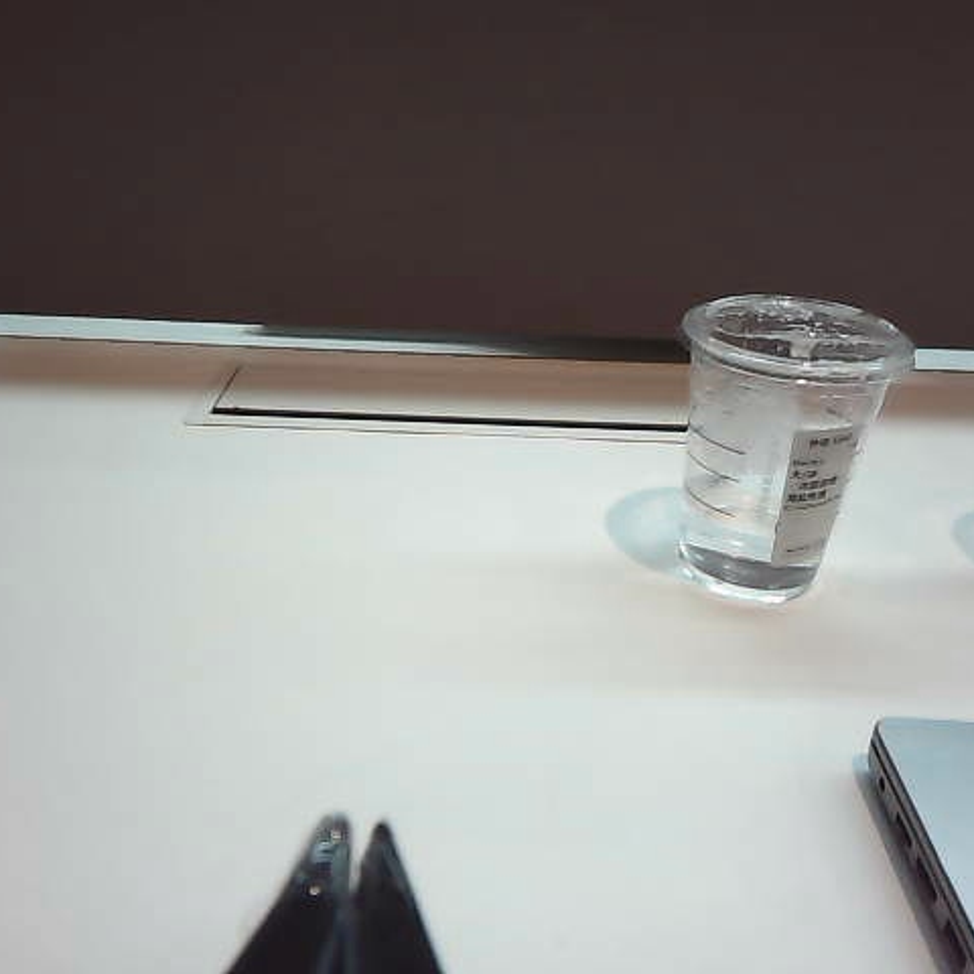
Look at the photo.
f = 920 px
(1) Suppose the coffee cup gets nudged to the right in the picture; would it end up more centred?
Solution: No.
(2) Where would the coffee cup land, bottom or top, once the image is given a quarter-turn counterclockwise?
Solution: Top.
